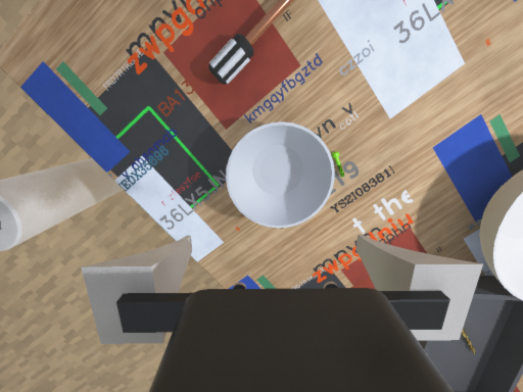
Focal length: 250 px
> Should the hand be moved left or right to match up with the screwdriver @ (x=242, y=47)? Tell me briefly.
Going by the photo, left.
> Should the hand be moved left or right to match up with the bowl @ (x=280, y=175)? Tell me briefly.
Going by the photo, right.
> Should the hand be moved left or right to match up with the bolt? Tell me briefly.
Going by the photo, right.
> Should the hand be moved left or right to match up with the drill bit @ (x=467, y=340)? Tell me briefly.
Going by the photo, right.
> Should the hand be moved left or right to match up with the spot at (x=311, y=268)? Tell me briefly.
Going by the photo, right.
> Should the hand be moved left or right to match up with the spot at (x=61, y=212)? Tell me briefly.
Going by the photo, left.
